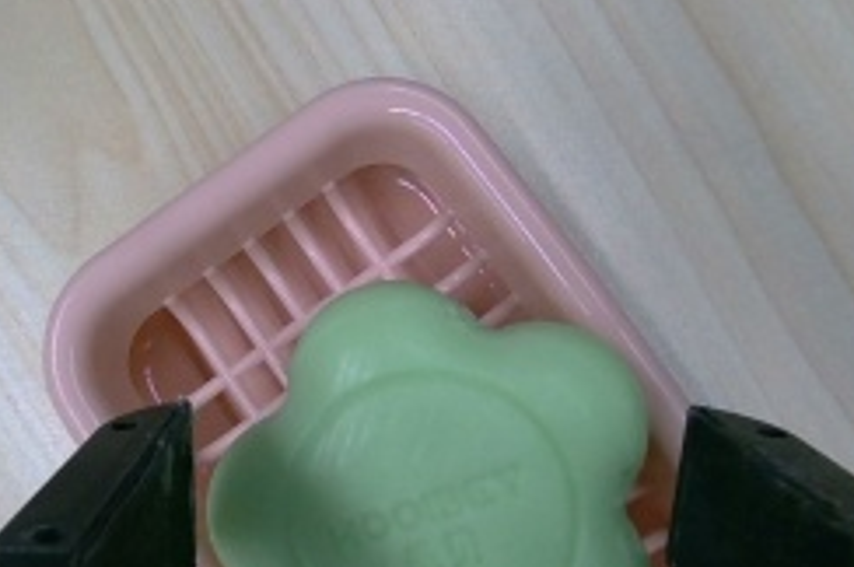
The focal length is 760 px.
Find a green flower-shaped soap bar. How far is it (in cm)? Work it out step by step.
Location: (418, 523)
Edges: (211, 513), (620, 504)
Apparent size = √((620 - 211)² + (513 - 504)²) = 409 px
Physical size ≈ 5.7 cm
Depth = focal length × physical size / apparent size = 760 × 5.7 / 409 = 10.6 cm
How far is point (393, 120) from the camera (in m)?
0.126
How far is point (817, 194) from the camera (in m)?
0.153
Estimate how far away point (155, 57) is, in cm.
16.4
